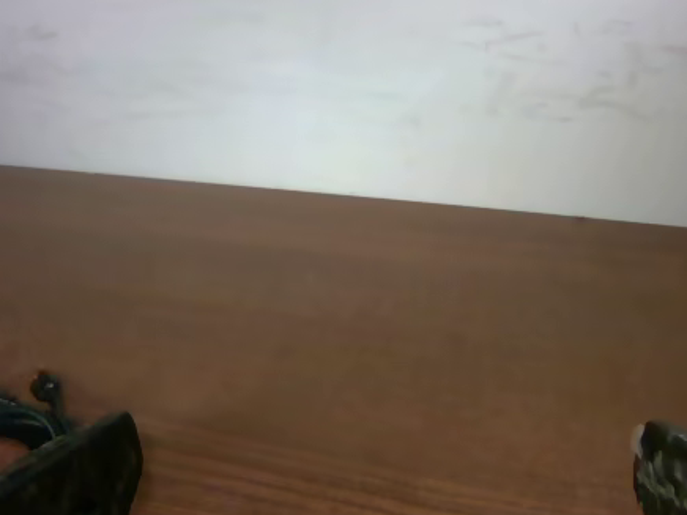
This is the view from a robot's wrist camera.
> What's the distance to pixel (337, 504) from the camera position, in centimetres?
27.3 cm
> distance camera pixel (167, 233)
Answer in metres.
0.562 m
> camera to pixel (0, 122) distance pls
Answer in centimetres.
72.9 cm
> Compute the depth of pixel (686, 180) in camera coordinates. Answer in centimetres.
52.7 cm
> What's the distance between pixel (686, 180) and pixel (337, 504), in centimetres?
50.7 cm
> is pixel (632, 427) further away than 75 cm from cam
no
